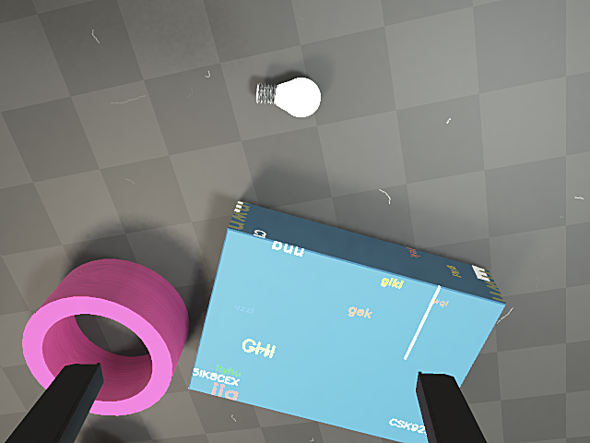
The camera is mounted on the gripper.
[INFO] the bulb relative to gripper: Right 0cm; up 2cm; forward 20cm
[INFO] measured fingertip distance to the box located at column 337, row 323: 22cm
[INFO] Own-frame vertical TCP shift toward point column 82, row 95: Up
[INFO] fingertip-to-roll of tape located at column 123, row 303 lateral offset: Left 11cm
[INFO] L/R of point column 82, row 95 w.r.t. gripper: Left
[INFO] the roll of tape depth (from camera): 34cm
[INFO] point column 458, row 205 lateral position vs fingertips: Right 11cm
